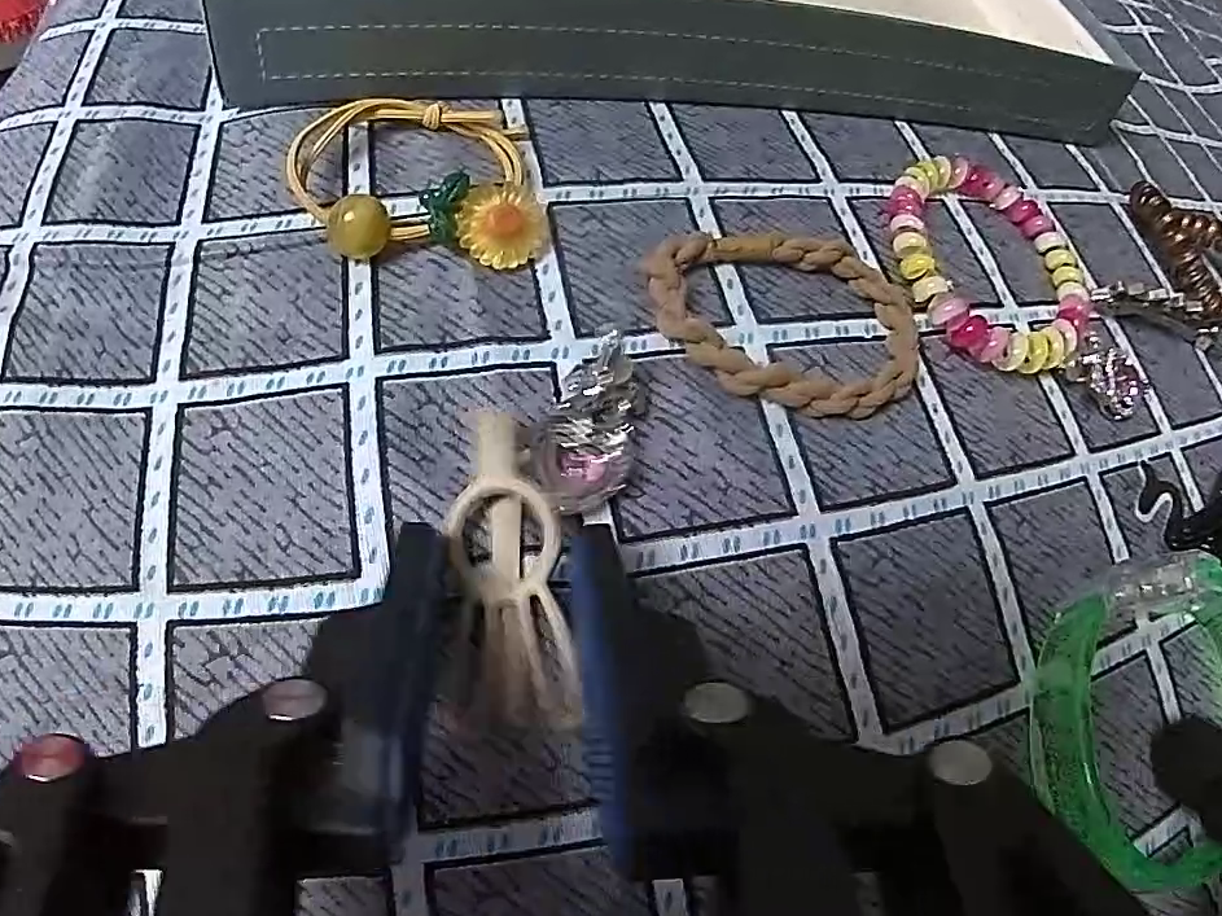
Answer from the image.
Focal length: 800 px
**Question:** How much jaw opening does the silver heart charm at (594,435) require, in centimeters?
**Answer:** 1.9 centimeters

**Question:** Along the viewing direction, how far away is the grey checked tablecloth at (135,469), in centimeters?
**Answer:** 13.5 centimeters

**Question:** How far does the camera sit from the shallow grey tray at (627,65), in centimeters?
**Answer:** 19.5 centimeters

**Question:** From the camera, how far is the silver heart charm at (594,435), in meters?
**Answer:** 0.143 meters

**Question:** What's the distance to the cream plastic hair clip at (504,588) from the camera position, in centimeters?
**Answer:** 12.6 centimeters

